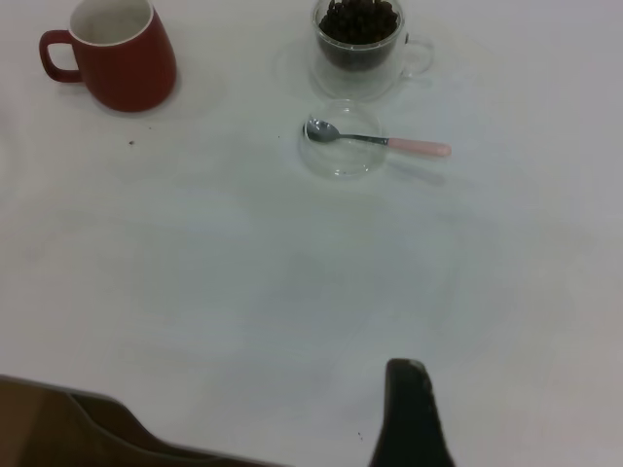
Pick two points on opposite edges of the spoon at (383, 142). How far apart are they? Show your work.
Real size: about 14.4 cm
Edges: (305, 128), (446, 155)
Size in pixels = sqrt((446 - 305)^2 + (155 - 128)^2) = 144 px
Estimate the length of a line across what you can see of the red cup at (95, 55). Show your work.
Real size: about 13.7 cm
Edges: (41, 55), (173, 55)
Size in pixels = 173 - 41 = 132 px
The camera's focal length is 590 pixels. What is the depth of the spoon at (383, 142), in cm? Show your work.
Distance from the camera = focal length * real size / size in pixels = 590 * 14.4 / 144 = 59.0 cm
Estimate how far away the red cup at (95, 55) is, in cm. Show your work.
Distance from the camera = focal length * real size / size in pixels = 590 * 13.7 / 132 = 61.2 cm
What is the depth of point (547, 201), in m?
0.55
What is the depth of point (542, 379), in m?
0.47
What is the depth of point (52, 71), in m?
0.62
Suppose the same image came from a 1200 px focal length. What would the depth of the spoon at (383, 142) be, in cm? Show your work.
Distance from the camera = focal length * real size / size in pixels = 1200 * 14.4 / 144 = 120.0 cm
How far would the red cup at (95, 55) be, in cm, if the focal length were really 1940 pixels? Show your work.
Distance from the camera = focal length * real size / size in pixels = 1940 * 13.7 / 132 = 201.3 cm
